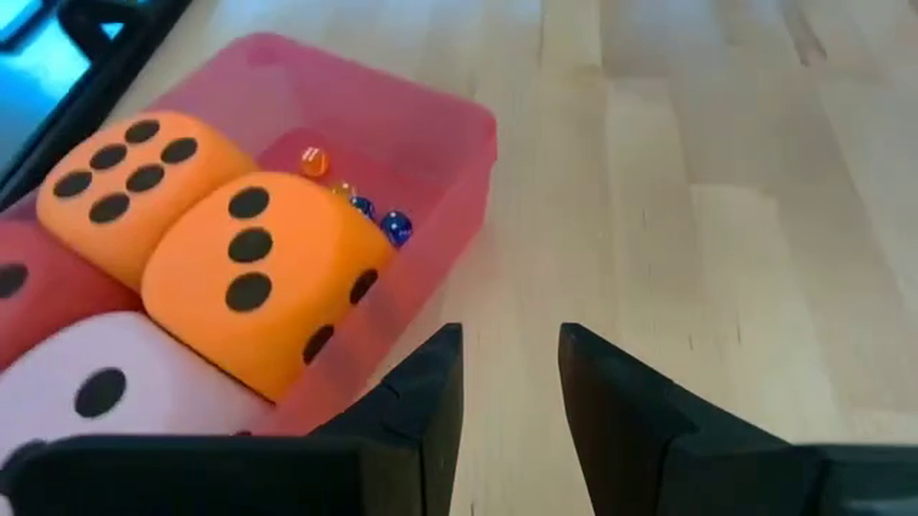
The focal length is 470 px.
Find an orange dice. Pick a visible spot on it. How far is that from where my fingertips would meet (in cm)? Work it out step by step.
Where the fingertips would meet: pixel (506, 344), depth ≈ 11.0 cm
Orange dice: pixel (124, 181), depth ≈ 20.5 cm
Forward = object depth − fingertip depth = 20.5 − 11.0 = 9.5 cm
Right of the fingertips ≈ -16.1 cm
Down from the fingertips ≈ -5.5 cm
Total distance = √(forward² + right² + down²) = √(9.5² + (-16.1)² + (-5.5)²) = 19.5 cm
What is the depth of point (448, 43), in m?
0.38
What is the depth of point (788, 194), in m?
0.28
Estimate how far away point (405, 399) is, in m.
0.07
